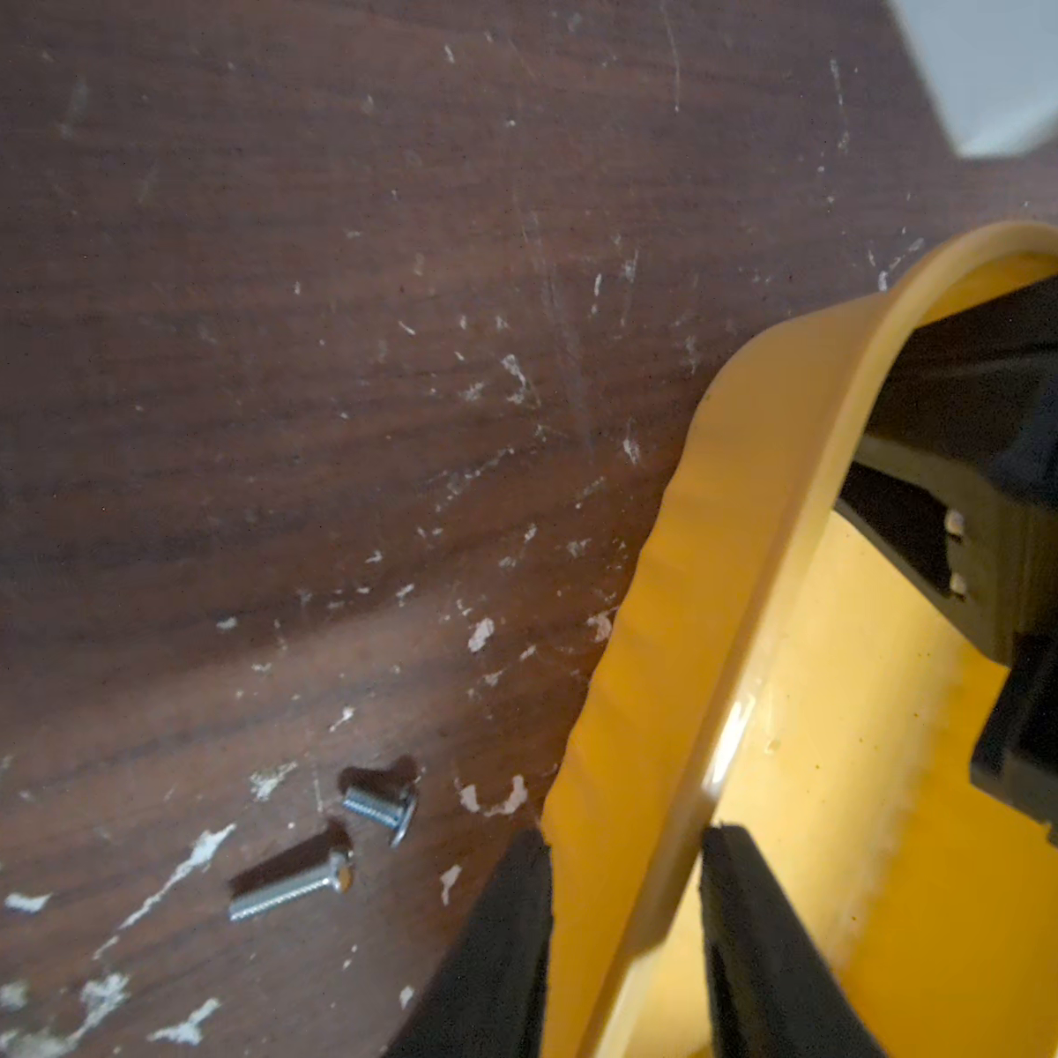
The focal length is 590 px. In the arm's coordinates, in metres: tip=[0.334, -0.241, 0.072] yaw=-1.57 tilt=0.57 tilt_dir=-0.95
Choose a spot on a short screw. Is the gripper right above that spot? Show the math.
Short screw: at (366, 802)
Where the gripper would land: (616, 858)
Error right in the image ≈ -0.033 m
Error up in the image ≈ -0.012 m (measured in the arm's xy plane; from this camera angle, the point appears above the landing spot)
Image right, in the arm's axes = (cos(yaw), sin(yaw)) = (cos(-1.57), sin(-1.57)) = (0.001, -1.000)
Image up, in the arm's axes = (-sin(yaw), cos(yaw)) = (1.000, 0.001)
Move = error right × image right + error up × image up = -0.033 × (0.001, -1.000) + (-0.012) × (1.000, 0.001) = (-0.012, 0.033) m
Goal = tip + move = (0.334, -0.241) + (-0.012, 0.033) = (0.322, -0.208) m
Length of the move = √((-0.012)² + 0.033²) = 0.035 m
Lined up (within 0.02 m)? 0.035 ≥ 0.02, so no
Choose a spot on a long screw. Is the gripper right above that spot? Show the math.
Long screw: at (331, 875)
Where the gripper would land: (616, 858)
Error right in the image ≈ -0.041 m
Error up in the image ≈ -0.026 m
Image right, in the arm's axes = (cos(yaw), sin(yaw)) = (cos(-1.57), sin(-1.57)) = (0.001, -1.000)
Image up, in the arm's axes = (-sin(yaw), cos(yaw)) = (1.000, 0.001)
Move = error right × image right + error up × image up = -0.041 × (0.001, -1.000) + (-0.026) × (1.000, 0.001) = (-0.026, 0.041) m
Goal = tip + move = (0.334, -0.241) + (-0.026, 0.041) = (0.308, -0.200) m
Length of the move = √((-0.026)² + 0.041²) = 0.049 m
Lined up (within 0.02 m)? 0.049 ≥ 0.02, so no
